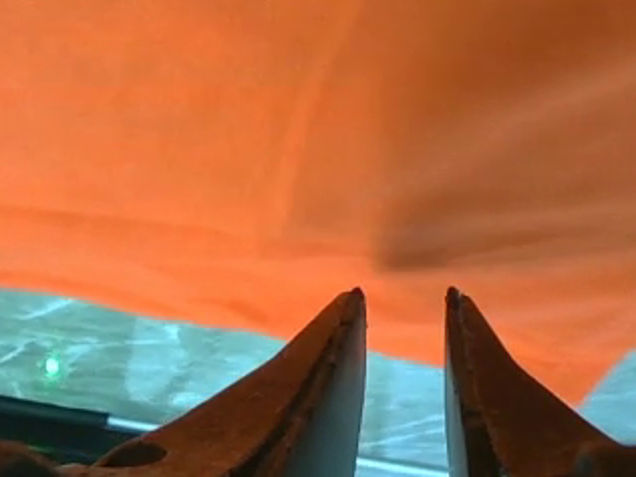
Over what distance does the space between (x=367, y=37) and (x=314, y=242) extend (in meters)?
0.061

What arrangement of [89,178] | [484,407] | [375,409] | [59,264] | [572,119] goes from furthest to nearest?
[375,409], [59,264], [89,178], [572,119], [484,407]

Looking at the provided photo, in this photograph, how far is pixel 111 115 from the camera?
12.3 centimetres

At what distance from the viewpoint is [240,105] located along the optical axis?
0.117 meters

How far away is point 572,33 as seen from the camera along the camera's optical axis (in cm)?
9.6

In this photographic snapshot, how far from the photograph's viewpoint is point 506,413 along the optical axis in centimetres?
8.8

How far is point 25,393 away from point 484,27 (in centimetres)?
21.9

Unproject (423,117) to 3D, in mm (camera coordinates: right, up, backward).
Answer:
(16, 18, -115)

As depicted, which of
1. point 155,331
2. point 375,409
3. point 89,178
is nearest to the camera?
point 89,178

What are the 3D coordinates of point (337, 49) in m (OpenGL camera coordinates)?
(0.003, 0.025, -0.104)

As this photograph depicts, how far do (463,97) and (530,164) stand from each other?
0.068 feet

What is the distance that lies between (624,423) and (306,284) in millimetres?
147

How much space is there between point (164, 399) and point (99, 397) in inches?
0.81

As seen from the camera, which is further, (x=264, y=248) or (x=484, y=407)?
(x=264, y=248)

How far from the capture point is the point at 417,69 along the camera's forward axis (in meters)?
0.106

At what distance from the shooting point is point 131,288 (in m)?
0.182

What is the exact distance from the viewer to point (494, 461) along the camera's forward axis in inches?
2.92

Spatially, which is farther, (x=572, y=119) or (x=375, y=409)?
(x=375, y=409)

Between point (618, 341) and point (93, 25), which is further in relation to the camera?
point (618, 341)

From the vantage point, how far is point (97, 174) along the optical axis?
139 mm

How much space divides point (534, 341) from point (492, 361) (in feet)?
0.306

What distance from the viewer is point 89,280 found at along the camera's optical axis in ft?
0.590

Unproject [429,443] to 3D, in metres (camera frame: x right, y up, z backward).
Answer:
(0.042, -0.077, -0.298)
